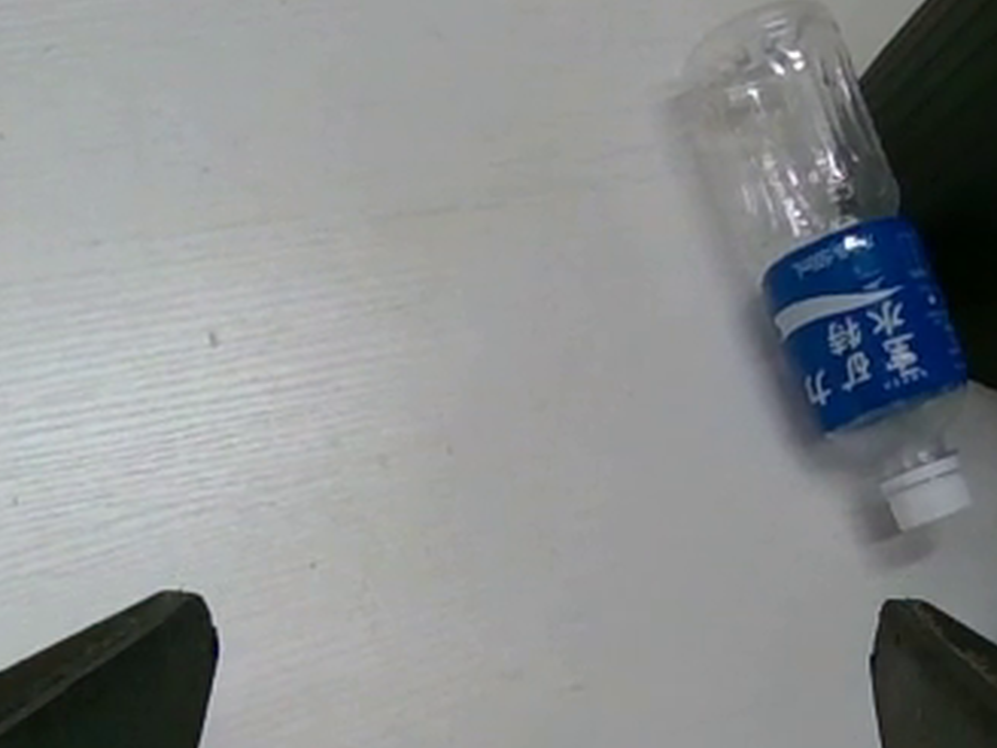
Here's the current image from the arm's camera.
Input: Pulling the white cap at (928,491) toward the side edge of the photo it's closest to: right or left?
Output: Right.
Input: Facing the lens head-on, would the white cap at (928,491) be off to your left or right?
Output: Left.
